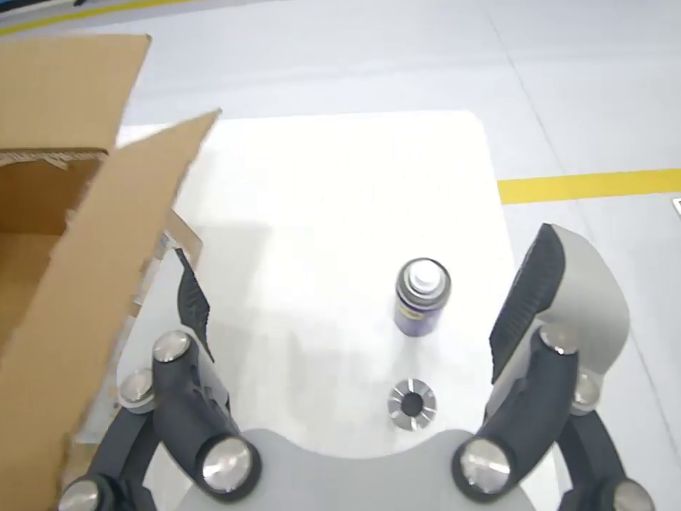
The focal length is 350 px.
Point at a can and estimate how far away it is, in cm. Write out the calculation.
Position in the image: (422, 284)
Opposite edges: (396, 295), (447, 298)
Apparent size = √((447 - 396)² + (298 - 295)²) = 51 px
True size ≈ 4.0 cm
Depth = focal length × true size / apparent size = 350 × 4.0 / 51 = 27.5 cm
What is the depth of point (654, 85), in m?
1.324
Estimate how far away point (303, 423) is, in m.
0.312
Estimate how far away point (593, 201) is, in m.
1.056
